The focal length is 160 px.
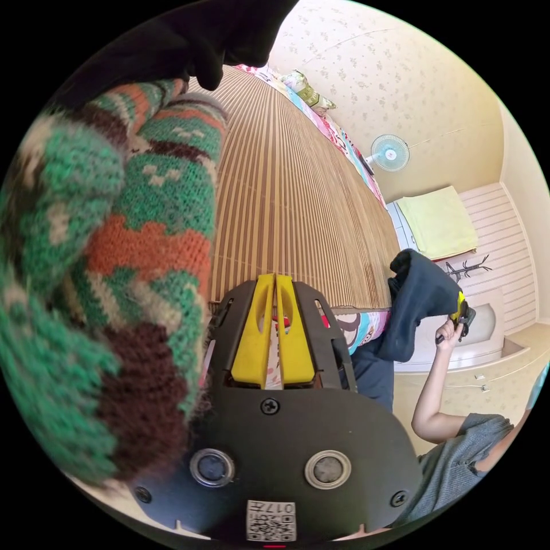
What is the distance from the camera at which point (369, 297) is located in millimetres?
421

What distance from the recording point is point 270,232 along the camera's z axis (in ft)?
0.701

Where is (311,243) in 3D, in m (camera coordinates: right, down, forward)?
(0.059, -0.065, 0.276)

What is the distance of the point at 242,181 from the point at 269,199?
50mm

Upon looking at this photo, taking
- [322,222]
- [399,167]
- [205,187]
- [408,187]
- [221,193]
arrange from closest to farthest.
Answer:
1. [205,187]
2. [221,193]
3. [322,222]
4. [399,167]
5. [408,187]

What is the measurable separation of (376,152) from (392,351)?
1.761 metres

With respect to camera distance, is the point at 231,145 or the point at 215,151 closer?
the point at 215,151

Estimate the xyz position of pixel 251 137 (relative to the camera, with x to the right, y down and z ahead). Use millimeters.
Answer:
(-49, -269, 229)

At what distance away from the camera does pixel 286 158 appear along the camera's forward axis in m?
0.286

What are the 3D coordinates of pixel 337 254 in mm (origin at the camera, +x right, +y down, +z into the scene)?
(130, -58, 333)

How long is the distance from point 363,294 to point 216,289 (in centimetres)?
37.9

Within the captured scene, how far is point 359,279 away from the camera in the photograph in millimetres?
392

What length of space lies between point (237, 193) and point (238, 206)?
0.065ft

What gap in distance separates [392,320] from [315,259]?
0.481 meters

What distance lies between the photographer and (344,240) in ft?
1.237

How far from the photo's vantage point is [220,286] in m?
0.155

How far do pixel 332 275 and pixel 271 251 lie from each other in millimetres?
146

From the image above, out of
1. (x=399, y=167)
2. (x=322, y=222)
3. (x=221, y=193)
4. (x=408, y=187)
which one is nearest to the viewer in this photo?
(x=221, y=193)

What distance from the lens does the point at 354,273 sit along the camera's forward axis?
0.377 m

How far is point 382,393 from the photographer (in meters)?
0.427

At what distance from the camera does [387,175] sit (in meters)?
1.478

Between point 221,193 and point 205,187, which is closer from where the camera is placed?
point 205,187

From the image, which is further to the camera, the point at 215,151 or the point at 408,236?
the point at 408,236
